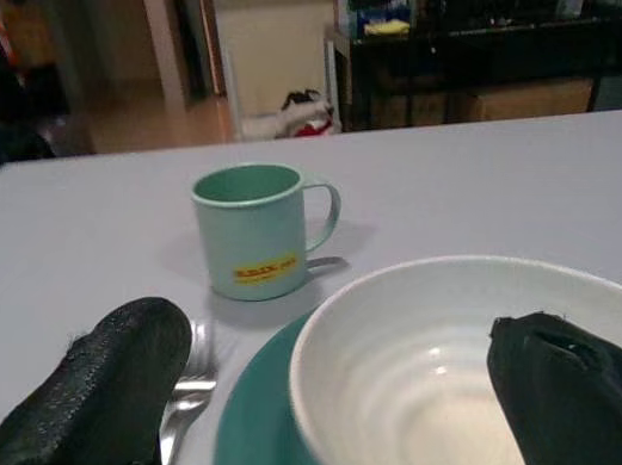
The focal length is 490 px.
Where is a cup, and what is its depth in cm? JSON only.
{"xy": [248, 205], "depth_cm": 30.7}
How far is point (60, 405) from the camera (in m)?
0.06
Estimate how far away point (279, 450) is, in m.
0.20
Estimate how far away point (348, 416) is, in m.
0.20
